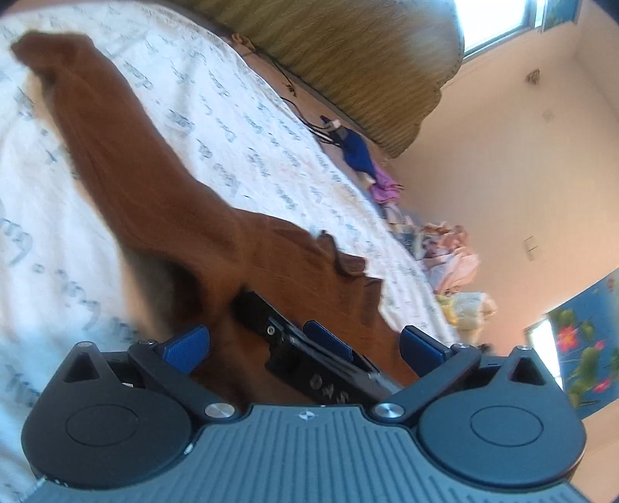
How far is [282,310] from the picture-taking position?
0.28 meters

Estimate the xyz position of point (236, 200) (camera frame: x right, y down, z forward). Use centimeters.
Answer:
(-7.1, -6.2, 29.5)

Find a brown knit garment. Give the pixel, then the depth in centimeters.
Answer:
(128,163), 18.2 centimeters

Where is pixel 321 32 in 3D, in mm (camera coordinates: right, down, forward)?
(59, -776, 761)

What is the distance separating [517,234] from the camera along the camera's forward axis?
1.74m

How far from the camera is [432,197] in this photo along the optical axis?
203.6cm

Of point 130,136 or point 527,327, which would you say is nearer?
point 130,136

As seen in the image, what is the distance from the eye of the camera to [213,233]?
0.706 ft

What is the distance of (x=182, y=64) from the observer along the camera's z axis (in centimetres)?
28.0

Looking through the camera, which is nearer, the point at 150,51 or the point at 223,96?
the point at 150,51

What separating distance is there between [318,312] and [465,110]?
2.36 metres

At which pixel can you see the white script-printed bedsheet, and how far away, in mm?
(240, 128), 342 mm

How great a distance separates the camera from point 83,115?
0.491 ft

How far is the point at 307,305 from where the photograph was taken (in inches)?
12.28

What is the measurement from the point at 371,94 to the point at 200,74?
1187 millimetres

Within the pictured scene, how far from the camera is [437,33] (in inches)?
34.41

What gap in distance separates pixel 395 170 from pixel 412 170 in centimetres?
14.2

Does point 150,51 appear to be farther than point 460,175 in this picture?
No

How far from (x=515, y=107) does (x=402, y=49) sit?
1482mm
